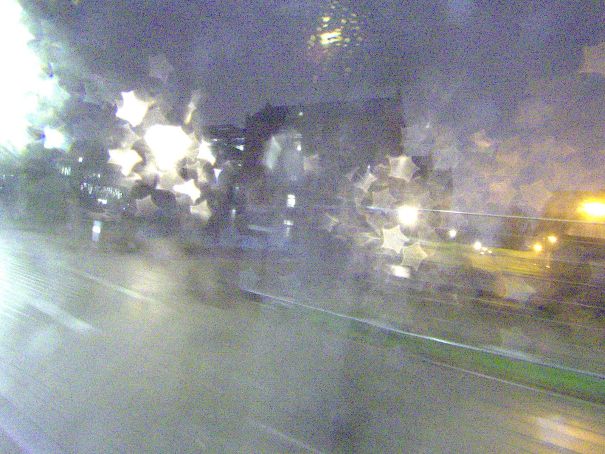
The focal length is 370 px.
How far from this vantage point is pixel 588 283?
36.5 feet

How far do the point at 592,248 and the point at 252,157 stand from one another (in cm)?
4949

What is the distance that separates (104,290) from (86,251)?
28.1 feet

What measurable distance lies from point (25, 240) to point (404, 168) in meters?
16.0

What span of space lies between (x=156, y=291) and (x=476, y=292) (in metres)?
10.5

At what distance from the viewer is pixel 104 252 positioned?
15.1 metres

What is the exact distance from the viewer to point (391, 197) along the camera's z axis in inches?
539

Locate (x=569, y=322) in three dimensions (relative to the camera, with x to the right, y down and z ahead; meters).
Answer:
(6.91, 2.37, 9.73)

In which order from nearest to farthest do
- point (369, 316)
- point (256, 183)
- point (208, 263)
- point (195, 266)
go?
point (369, 316) < point (195, 266) < point (208, 263) < point (256, 183)

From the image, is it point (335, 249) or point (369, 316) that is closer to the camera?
point (335, 249)

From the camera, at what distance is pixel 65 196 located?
20431mm

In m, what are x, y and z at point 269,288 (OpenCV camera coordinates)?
(-0.99, 1.75, 11.07)

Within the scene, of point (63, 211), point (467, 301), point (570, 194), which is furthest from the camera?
point (570, 194)

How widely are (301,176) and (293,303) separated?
145 ft

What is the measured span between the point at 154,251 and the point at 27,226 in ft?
26.5

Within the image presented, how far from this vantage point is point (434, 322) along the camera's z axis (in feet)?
24.2

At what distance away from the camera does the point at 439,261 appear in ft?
43.3

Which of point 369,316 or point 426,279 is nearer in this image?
point 369,316

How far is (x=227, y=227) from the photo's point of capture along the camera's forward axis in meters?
60.3

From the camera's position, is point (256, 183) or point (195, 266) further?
point (256, 183)

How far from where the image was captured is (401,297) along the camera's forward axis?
412 inches

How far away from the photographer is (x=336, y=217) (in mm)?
2188

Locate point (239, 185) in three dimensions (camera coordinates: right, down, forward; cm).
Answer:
(-965, -612, 5748)
